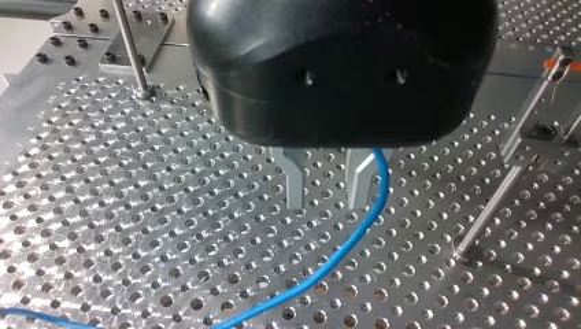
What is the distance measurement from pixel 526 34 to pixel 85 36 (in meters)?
0.501

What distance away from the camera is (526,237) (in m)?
0.315

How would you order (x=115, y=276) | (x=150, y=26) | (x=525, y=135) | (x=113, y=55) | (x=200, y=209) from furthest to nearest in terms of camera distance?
(x=150, y=26) > (x=113, y=55) > (x=200, y=209) > (x=115, y=276) > (x=525, y=135)

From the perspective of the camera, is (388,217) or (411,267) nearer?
(411,267)

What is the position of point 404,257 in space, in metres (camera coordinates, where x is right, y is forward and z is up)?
(0.079, 0.301, -0.057)

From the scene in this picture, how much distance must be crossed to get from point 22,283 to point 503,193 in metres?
0.313

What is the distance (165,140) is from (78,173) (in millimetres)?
73

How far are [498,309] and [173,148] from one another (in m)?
0.277

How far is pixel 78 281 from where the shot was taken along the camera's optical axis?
0.281m

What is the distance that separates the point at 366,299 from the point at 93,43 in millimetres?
387

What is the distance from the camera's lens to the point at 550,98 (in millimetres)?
190

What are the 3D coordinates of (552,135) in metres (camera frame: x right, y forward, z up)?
(0.128, 0.208, 0.021)

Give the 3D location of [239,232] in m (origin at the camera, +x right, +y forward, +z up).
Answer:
(-0.042, 0.309, -0.041)

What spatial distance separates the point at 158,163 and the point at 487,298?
269 millimetres

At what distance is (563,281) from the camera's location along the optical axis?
293mm

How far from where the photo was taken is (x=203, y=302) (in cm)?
27.4

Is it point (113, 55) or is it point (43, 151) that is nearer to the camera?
point (43, 151)

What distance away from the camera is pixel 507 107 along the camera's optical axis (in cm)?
40.8

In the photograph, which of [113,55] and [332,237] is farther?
[113,55]

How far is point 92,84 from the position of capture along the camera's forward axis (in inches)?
16.09

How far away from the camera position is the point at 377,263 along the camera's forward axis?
29.7 centimetres

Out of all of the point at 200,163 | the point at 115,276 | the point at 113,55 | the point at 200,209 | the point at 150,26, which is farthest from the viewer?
the point at 150,26

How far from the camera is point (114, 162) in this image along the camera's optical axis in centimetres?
34.8
